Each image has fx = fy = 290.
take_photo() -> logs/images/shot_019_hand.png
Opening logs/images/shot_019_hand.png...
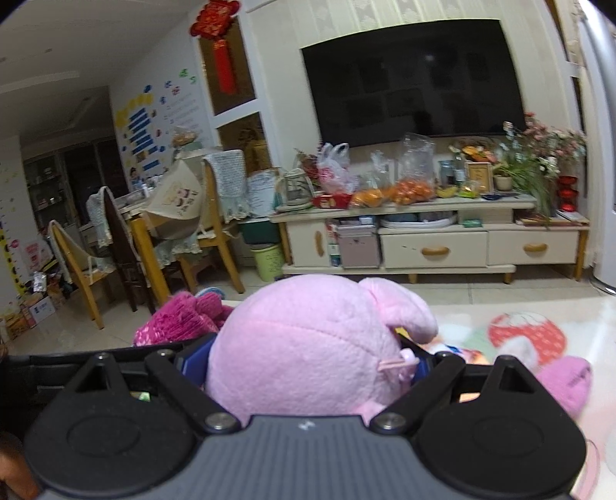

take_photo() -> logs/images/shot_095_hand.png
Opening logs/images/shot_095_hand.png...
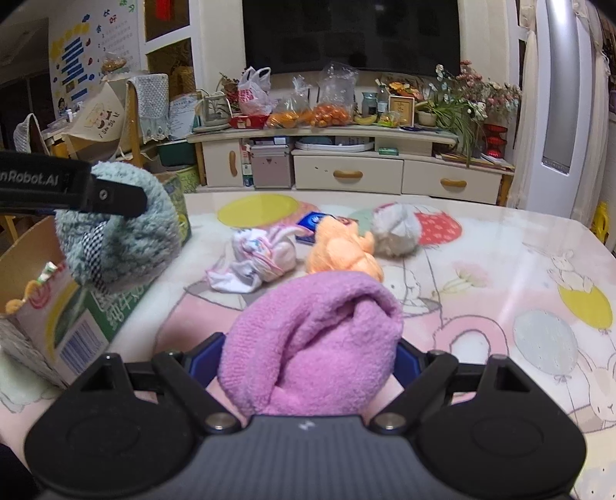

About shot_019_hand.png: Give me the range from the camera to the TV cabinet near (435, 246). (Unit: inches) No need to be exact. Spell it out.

Forty-six inches

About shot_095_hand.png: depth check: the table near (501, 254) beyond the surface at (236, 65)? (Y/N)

N

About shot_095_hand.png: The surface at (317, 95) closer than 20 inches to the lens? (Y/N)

N

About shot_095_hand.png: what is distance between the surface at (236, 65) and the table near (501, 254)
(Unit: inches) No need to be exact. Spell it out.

Sixty-one inches

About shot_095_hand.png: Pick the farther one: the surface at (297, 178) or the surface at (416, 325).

The surface at (297, 178)

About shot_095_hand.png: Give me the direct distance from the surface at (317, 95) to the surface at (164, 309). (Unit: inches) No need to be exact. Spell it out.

Forty-nine inches

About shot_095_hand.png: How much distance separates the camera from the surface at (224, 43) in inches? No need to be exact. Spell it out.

Forty-five inches

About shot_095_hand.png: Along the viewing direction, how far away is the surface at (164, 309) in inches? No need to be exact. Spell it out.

Ten inches

